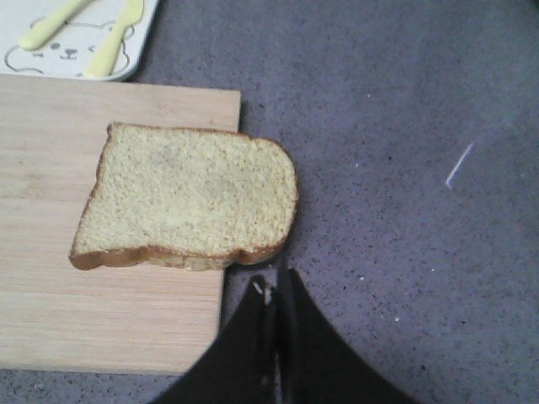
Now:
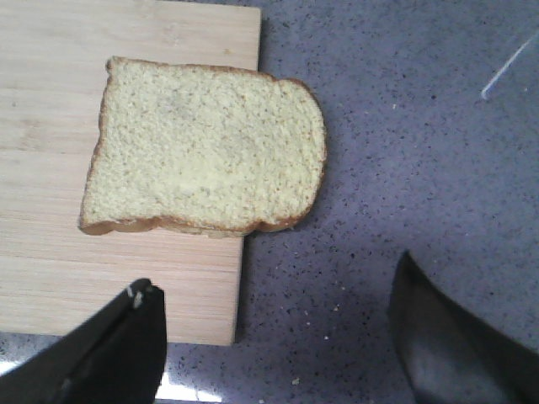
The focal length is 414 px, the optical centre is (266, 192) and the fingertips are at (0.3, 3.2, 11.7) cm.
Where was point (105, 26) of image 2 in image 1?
[108, 103]
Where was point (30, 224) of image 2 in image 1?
[23, 261]
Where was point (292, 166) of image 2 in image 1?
[267, 205]
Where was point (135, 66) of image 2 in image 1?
[132, 129]
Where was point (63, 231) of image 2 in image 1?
[53, 267]
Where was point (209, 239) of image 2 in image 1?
[192, 271]
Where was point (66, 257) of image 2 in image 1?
[53, 290]
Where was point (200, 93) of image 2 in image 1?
[187, 149]
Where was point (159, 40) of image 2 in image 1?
[154, 114]
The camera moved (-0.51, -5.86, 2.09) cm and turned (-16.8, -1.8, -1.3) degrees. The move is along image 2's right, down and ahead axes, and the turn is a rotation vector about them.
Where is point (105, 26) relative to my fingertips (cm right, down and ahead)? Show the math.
Same point in image 1: (108, 103)
Lens distortion: small
Without the rotation = (108, 103) rotated by (16.8, 1.8, 1.3) degrees = (109, -39)
Parallax in y = -39 - 26 = -65 px
Pixels from centre = -39 - 192 = -231 px
Depth = (focal length * move down - pixels from centre * move ahead) / parallax = (414 * (-5.86) - (-231) * 2.09) / (-65) = (-2426.04 - (-482.79)) / (-65) = -1943.25 / (-65) = 29.9 cm
Right of the camera = (x - centre x) * depth / focal length = (105 - 266) * 29.9 / 414 = -11.6 cm
Down from the camera = (y - centre y) * depth / focal length = (26 - 192) * 29.9 / 414 = -12.0 cm
From the fingertips = (right, down, depth) - fingertips = (-11.6, -12.0, 29.9) - (0.3, 3.2, 11.7) = (-11.9, -15.2, 18.2) cm
Between the fingers? no
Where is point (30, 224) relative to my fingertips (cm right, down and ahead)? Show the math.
Same point in image 1: (23, 261)
Lens distortion: small
Without the rotation = (23, 261) rotated by (16.8, 1.8, 1.3) degrees = (41, 133)
Parallax in y = 133 - 224 = -91 px
Pixels from centre = 133 - 192 = -59 px
Depth = (focal length * move down - pixels from centre * move ahead) / parallax = (414 * (-5.86) - (-59) * 2.09) / (-91) = (-2426.04 - (-123.31)) / (-91) = -2302.73 / (-91) = 25.3 cm
Right of the camera ~ -14.2 cm
Down from the camera ~ 1.9 cm
From the fingertips = (right, down, depth) - fingertips = (-14.2, 1.9, 25.3) - (0.3, 3.2, 11.7) = (-14.5, -1.3, 13.6) cm
Between the fingers? no
